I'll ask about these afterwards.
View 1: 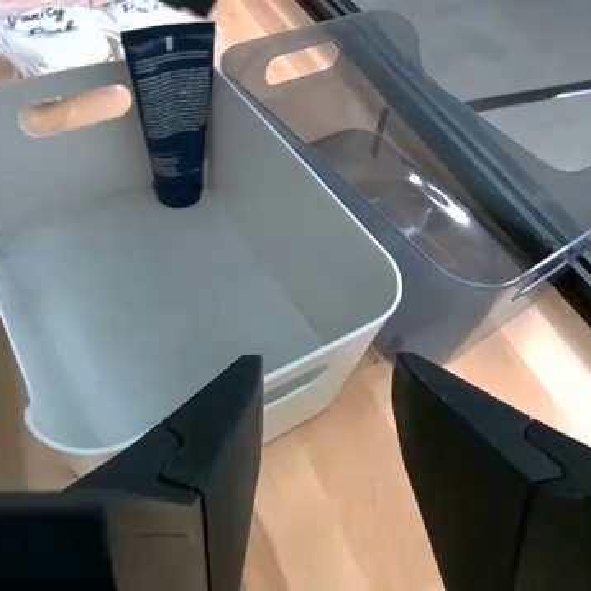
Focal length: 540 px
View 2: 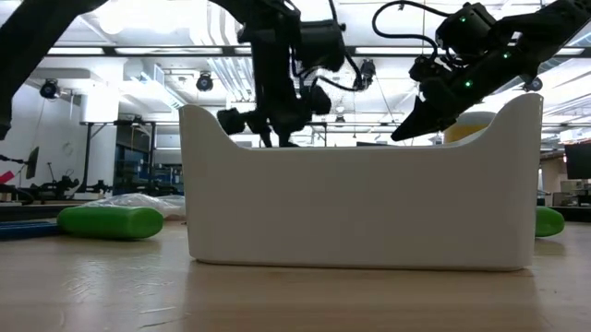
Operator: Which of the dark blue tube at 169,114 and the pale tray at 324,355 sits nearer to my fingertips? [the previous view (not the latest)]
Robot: pale tray
